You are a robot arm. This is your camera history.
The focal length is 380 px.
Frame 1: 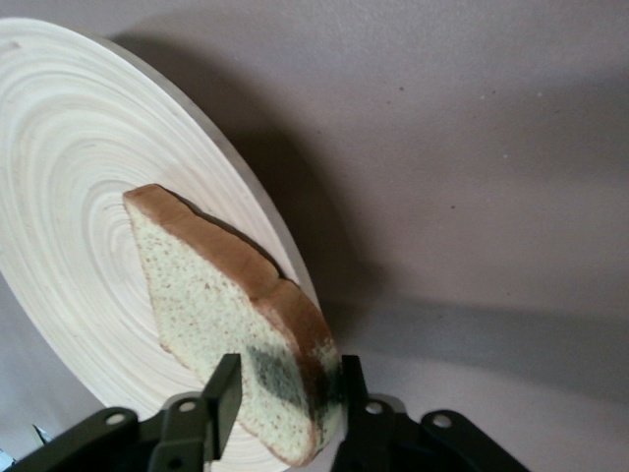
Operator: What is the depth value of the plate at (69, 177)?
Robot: 9.6 inches
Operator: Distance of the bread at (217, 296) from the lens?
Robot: 6.4 inches
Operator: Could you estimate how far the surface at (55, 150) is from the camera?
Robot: 9.2 inches
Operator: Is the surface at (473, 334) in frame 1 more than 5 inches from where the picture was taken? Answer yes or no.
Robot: yes
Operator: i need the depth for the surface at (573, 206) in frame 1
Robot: 5.1 inches
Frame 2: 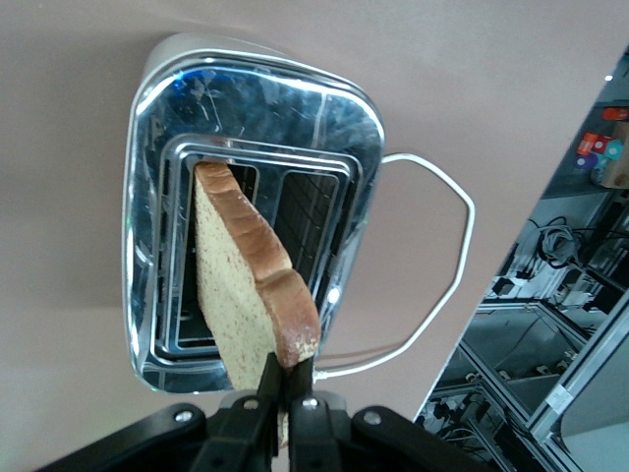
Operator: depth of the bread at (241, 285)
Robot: 6.6 inches
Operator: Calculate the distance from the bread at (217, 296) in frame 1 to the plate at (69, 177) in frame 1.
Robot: 6.2 inches
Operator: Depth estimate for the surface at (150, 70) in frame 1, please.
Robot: 5.7 inches
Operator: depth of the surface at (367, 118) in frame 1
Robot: 6.0 inches
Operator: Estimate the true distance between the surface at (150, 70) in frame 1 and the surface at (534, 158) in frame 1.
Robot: 5.7 inches
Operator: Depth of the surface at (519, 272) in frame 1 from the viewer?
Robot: 5.8 inches
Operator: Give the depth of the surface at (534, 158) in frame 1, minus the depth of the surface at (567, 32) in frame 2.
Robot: -12.9 inches
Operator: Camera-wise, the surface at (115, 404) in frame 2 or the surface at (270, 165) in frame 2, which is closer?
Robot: the surface at (270, 165) in frame 2
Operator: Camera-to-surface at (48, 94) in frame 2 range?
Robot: 12.4 inches
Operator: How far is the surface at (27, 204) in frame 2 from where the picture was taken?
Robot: 13.9 inches
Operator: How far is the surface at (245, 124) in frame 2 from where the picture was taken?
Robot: 8.0 inches
